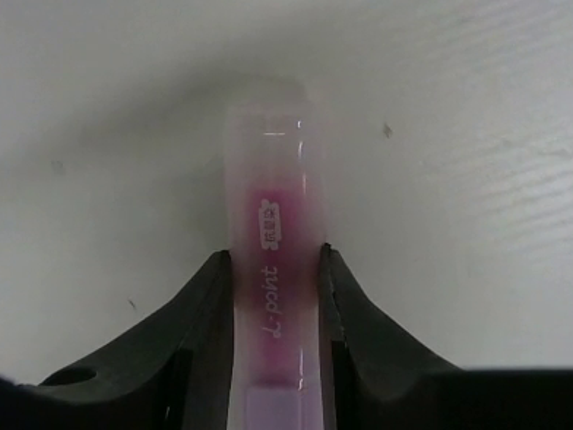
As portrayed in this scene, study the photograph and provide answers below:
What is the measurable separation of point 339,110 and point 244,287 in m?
0.051

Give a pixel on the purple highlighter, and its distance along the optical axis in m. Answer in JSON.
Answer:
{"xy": [271, 318], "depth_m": 0.149}

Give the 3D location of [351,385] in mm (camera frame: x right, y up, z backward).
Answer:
(8, -20, -69)

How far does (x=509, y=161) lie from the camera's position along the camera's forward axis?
0.463ft

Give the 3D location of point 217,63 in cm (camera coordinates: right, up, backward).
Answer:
(-1.6, 3.6, -13.6)

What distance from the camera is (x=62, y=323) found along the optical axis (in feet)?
0.563

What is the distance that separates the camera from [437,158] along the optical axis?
5.59 inches

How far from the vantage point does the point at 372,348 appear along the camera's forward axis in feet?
0.275

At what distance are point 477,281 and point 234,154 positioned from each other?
74mm

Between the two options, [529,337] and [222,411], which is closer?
[222,411]

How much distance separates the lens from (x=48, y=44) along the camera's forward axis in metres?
0.137

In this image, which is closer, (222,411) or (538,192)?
(222,411)

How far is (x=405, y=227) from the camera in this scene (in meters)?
0.150

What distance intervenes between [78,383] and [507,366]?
0.133m

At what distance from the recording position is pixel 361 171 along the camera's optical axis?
14.4 cm

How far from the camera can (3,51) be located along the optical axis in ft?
0.455

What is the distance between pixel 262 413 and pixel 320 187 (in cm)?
6.3

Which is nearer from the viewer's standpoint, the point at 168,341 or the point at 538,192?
the point at 168,341
